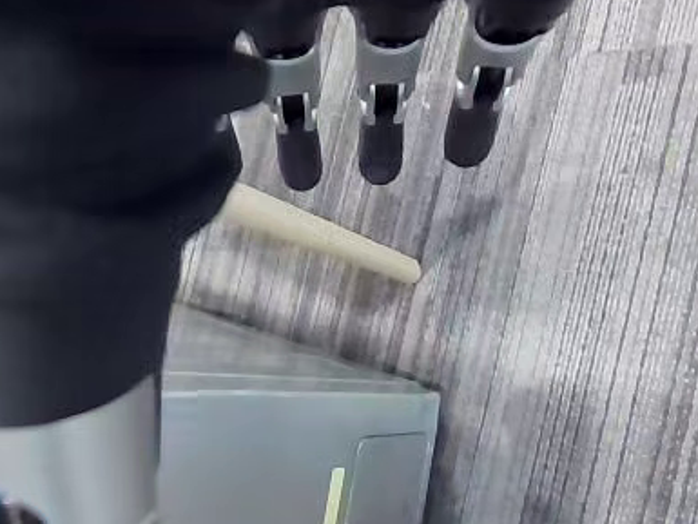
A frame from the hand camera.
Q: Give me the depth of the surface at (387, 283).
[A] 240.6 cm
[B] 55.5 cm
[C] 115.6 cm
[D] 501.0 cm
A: [B]
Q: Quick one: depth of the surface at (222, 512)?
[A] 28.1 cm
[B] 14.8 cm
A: [A]
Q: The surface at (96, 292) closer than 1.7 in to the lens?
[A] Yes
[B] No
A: [B]
